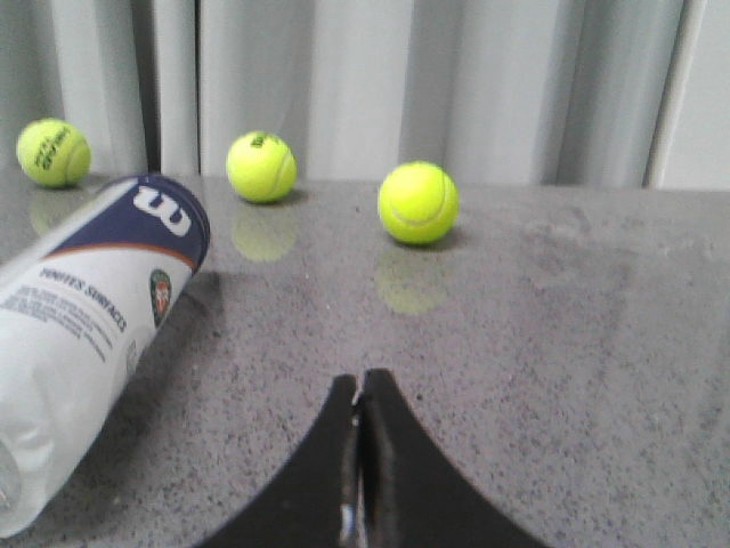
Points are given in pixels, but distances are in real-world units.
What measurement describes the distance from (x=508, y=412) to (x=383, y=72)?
0.446m

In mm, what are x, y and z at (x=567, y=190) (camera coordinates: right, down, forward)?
(239, -82, 654)

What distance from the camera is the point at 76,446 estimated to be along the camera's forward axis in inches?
7.81

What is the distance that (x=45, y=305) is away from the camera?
212 mm

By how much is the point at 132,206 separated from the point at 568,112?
518 mm

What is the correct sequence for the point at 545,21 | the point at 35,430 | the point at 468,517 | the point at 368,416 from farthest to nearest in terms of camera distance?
the point at 545,21 > the point at 35,430 > the point at 368,416 > the point at 468,517

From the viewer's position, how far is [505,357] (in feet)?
1.027

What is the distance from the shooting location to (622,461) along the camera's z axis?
242 mm

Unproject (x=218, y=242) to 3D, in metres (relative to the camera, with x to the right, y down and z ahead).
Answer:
(-0.116, -0.015, 0.457)

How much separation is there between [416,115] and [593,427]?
1.480 ft

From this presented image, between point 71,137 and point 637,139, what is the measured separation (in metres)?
0.609

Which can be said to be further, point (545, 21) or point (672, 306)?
point (545, 21)

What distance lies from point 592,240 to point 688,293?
0.109 metres

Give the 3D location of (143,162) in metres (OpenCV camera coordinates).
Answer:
(-0.258, -0.116, 0.668)

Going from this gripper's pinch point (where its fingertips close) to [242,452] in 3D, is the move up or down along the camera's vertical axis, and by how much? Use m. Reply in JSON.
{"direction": "down", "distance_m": 0.049}

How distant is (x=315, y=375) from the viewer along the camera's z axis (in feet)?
0.954

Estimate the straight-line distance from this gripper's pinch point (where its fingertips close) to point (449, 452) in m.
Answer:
0.140

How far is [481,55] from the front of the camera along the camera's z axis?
2.012 feet

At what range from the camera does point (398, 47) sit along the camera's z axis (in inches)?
23.68

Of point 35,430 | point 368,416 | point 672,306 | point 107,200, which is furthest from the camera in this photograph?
point 672,306

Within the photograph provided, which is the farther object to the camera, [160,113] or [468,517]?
[160,113]

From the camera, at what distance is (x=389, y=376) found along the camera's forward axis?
0.361ft

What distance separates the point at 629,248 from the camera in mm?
483

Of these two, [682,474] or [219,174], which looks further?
[219,174]

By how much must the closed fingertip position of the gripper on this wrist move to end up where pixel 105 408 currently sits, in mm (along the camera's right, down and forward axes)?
(-100, 24, 99)

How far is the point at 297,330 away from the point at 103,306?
0.403ft

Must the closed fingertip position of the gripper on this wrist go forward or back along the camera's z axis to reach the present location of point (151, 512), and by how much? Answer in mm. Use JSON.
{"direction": "forward", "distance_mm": 92}
